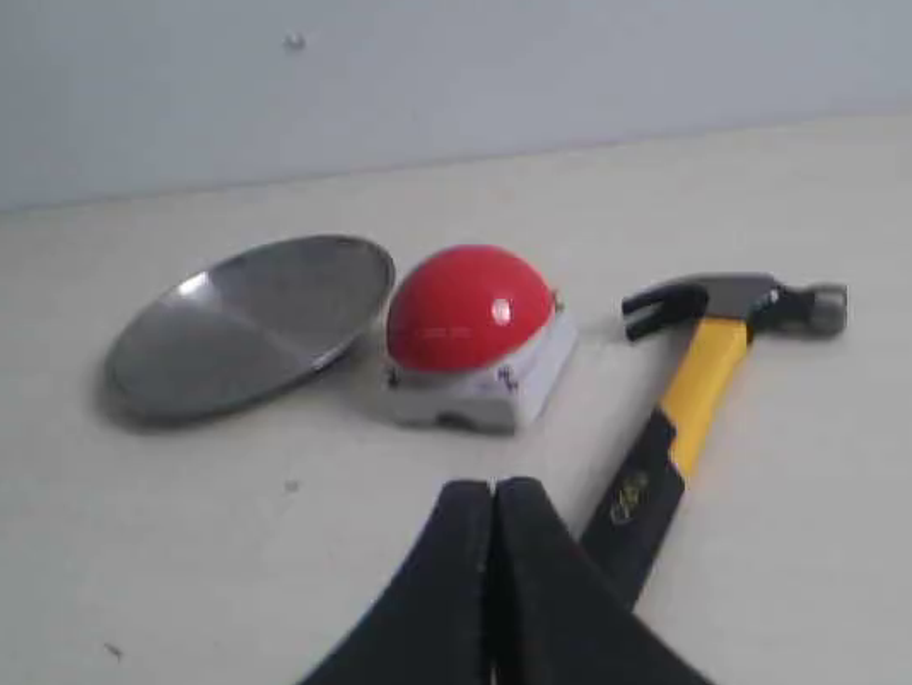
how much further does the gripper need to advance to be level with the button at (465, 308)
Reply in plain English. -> Along the tool axis, the button at (465, 308) sits beyond the tool tip by 30.4 cm.
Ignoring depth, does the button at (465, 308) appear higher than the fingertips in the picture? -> Yes.
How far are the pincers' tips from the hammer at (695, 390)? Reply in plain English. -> Straight-line range from the fingertips to the hammer at (695, 390): 29.0 cm.
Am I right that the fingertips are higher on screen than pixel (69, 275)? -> No.
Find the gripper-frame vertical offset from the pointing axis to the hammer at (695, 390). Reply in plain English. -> The up/down move of the end effector in its own frame that lines it up with the hammer at (695, 390) is 10.0 cm down.
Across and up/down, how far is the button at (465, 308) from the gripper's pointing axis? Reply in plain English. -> To center the button at (465, 308) on the tool axis, the gripper moves 0.8 cm to the left and 7.7 cm down.
